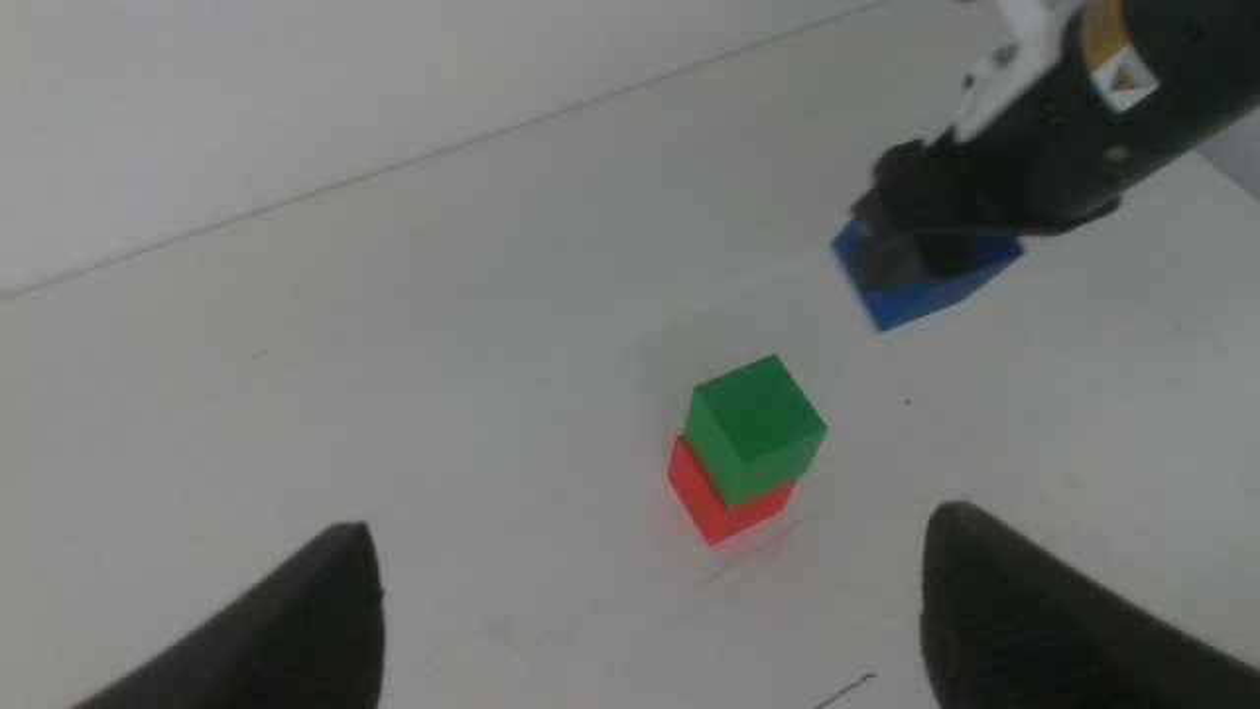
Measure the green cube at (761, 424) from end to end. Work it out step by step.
Physical span ≈ 6.5 cm
Endpoints: (698, 456), (807, 401)
Span in the image = √((807 − 698)² + (456 − 401)²) = 122 px
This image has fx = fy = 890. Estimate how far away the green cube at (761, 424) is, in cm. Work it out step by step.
Depth = focal length × physical span / span in the image = 890 × 6.5 / 122 = 47.4 cm
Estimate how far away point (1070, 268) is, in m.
0.637
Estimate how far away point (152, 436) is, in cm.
54.5
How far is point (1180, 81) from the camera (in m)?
0.243
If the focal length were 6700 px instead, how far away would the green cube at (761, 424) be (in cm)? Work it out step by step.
Depth = focal length × physical span / span in the image = 6700 × 6.5 / 122 = 357.0 cm
